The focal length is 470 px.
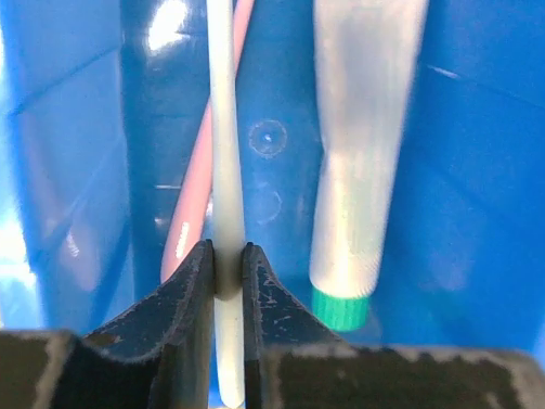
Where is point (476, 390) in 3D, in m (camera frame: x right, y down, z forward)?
(0.014, 0.013, 0.033)

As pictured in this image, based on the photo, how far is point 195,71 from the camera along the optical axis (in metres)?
0.193

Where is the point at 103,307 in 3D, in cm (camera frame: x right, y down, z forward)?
(-6.1, 3.7, 16.6)

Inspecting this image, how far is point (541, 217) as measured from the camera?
13.4 centimetres

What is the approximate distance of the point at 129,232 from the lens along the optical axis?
21.4 centimetres

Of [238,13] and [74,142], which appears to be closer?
[74,142]

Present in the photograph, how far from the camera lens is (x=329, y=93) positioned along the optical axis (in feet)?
0.605

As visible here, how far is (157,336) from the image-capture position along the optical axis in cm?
7.6

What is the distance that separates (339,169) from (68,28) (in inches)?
4.46

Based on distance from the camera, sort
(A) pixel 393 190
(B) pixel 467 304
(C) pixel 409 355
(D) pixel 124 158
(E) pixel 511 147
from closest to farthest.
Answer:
(C) pixel 409 355 < (E) pixel 511 147 < (B) pixel 467 304 < (D) pixel 124 158 < (A) pixel 393 190

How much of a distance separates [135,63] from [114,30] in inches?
0.71

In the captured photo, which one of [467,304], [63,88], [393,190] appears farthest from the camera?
[393,190]

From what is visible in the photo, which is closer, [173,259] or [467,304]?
[467,304]

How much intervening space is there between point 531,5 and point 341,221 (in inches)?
3.99

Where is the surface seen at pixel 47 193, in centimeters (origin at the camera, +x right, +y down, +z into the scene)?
(-5.4, -0.3, 11.0)

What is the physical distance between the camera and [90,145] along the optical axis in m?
0.147

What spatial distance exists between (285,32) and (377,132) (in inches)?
2.18

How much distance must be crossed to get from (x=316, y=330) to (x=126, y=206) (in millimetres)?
144

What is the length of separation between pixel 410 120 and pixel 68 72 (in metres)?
0.141

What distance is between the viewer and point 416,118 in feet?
0.656

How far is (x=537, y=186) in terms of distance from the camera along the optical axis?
0.445 feet

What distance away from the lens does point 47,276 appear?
0.364 feet

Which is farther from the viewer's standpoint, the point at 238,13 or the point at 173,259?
the point at 173,259
